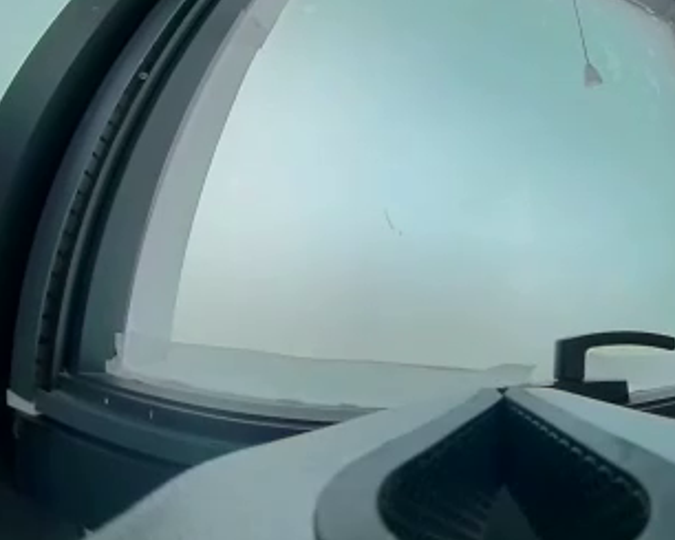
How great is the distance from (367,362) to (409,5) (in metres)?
0.434

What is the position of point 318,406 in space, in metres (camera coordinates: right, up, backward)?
(-0.019, -0.108, -0.274)

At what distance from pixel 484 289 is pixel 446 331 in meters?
0.052

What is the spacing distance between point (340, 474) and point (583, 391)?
0.800 ft

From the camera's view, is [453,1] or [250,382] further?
[453,1]

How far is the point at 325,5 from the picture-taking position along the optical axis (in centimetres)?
37.2

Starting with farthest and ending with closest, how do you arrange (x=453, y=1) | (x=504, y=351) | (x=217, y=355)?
(x=453, y=1) > (x=217, y=355) > (x=504, y=351)

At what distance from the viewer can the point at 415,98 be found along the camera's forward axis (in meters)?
0.331

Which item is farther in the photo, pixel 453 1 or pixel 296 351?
pixel 453 1

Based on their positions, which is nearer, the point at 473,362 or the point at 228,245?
the point at 473,362

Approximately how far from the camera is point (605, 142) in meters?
0.301

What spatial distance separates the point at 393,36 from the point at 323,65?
0.096m

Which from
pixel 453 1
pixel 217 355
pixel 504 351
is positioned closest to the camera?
pixel 504 351

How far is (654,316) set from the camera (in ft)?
0.825

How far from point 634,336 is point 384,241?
0.245 m

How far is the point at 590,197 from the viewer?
28.8cm

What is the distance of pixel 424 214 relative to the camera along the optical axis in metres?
0.301

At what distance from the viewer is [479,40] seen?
345 mm

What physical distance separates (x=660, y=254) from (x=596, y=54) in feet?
1.093

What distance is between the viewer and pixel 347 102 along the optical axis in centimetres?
33.5

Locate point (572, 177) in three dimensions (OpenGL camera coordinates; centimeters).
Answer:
(25.2, 10.3, -29.5)

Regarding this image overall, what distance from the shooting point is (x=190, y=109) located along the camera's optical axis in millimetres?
343

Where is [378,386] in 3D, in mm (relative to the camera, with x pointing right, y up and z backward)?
(29, -95, -274)
